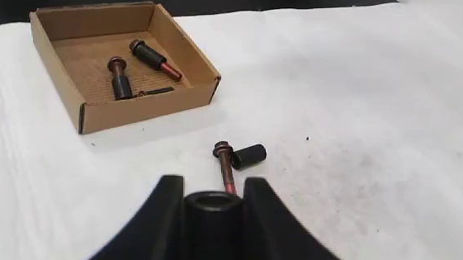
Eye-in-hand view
Question: Would turning the camera left reduce the error in centring the cardboard box at pixel x=77, y=40? Answer in JSON.
Answer: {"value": "yes"}

Question: If the camera pans right, does the cardboard box at pixel x=77, y=40 leave the frame earlier or later than whatever is at the centre right now? Answer in JSON.
Answer: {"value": "earlier"}

